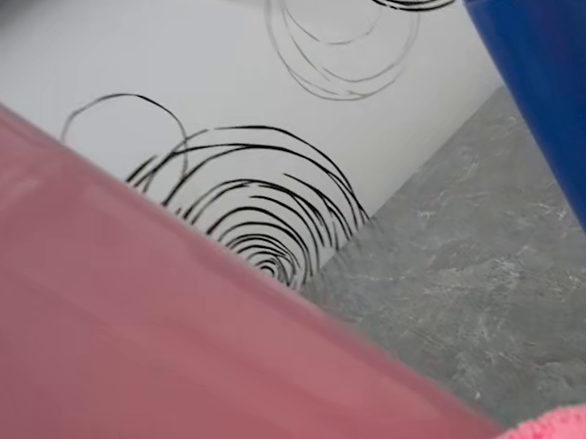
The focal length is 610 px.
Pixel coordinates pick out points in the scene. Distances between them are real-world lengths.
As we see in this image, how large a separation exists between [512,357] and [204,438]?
0.998 ft

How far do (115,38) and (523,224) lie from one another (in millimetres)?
458

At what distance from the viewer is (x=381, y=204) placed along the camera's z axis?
80.0 centimetres

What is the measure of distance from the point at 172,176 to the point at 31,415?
0.639 m

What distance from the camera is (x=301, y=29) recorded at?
2.493ft

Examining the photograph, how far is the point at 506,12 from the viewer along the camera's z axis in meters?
0.247

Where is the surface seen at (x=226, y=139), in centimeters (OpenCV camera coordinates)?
(-6.4, -8.1, 74.3)

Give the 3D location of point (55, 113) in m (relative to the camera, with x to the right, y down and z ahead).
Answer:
(-0.220, -0.092, 0.696)

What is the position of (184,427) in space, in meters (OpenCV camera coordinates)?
(-0.017, 0.032, 0.104)

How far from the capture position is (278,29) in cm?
75.2

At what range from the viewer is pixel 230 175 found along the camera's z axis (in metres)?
0.748

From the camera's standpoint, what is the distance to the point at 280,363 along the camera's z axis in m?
0.111

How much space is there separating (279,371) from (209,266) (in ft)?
0.069

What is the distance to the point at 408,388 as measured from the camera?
0.119 metres

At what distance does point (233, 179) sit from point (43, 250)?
2.131ft

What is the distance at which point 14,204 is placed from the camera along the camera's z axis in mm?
102

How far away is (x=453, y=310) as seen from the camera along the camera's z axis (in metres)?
0.453

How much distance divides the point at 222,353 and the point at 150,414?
0.014 m
